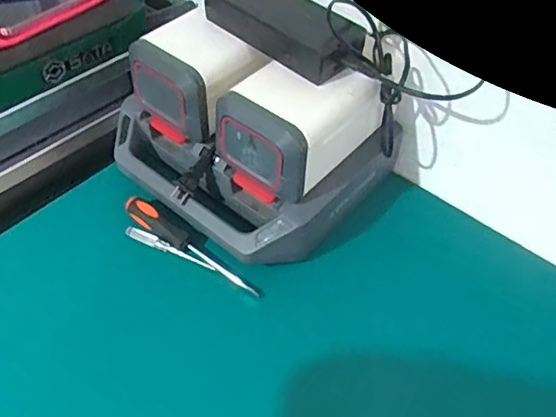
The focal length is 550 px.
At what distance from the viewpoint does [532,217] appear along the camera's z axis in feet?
2.005

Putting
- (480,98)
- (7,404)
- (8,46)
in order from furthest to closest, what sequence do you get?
1. (8,46)
2. (480,98)
3. (7,404)

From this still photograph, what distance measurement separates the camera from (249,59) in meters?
0.597

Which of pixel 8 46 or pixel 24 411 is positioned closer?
pixel 24 411

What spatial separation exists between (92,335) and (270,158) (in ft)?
0.846

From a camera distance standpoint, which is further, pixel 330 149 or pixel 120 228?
pixel 120 228

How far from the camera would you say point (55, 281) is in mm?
579

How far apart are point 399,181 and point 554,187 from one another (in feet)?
0.591

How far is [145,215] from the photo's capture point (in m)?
0.619

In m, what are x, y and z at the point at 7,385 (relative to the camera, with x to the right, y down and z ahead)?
(-0.256, 0.167, 0.521)

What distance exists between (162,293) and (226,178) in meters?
0.142

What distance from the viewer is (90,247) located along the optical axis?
0.601 metres

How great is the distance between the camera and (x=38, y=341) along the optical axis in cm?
55.1

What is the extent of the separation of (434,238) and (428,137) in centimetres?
11.9

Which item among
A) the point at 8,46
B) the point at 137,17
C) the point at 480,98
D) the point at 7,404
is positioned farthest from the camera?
the point at 137,17

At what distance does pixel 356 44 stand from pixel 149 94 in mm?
236

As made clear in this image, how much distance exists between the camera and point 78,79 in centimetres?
68.4

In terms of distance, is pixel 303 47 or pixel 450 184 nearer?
pixel 303 47

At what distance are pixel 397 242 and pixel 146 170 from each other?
0.309 metres

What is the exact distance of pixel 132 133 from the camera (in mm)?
650

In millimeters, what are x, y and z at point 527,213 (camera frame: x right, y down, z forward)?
(276, 6, 612)

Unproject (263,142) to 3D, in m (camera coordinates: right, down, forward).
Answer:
(-0.014, -0.063, 0.523)

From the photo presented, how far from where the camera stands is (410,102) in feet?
2.085
